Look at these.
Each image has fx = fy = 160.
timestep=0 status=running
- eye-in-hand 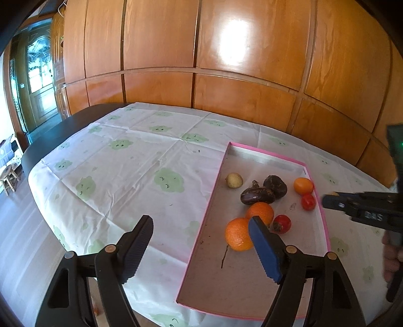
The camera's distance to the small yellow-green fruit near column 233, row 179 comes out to 25 cm.
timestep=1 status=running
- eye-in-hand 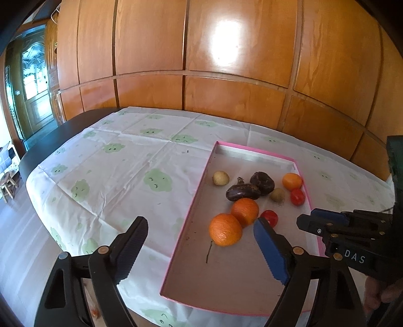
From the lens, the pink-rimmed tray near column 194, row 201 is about 21 cm away.
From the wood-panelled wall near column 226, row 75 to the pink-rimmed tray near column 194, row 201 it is 47 cm.
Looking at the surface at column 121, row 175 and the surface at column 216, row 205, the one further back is the surface at column 121, row 175.
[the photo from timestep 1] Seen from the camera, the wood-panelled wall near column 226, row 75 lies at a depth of 46 cm.
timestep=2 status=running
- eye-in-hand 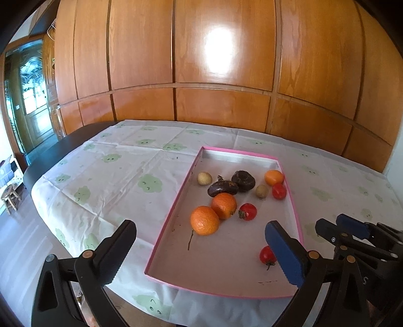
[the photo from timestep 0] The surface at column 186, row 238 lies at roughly 19 cm from the camera.
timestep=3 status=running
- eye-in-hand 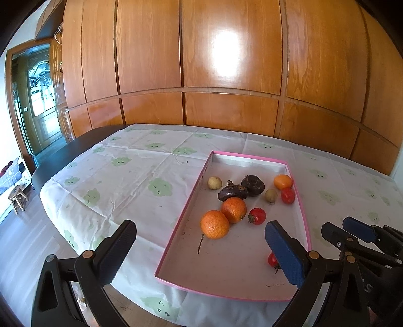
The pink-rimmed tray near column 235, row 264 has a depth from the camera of 18 cm.
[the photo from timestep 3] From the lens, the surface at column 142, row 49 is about 49 cm away.
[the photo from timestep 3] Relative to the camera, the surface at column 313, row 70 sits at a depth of 34 cm.
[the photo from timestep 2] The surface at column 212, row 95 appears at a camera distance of 54 cm.
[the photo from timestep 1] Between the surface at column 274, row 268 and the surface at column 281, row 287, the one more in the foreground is the surface at column 274, row 268.
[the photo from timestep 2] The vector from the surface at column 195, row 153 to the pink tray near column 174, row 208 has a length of 21 cm.
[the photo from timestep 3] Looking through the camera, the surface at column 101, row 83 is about 66 cm away.
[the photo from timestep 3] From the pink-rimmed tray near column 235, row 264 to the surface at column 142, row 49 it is 82 cm.
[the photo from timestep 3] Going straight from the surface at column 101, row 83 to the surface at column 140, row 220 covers 89 cm.
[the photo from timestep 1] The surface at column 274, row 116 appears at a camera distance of 49 cm.
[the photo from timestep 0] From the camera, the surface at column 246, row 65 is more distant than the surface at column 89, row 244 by 25 cm.
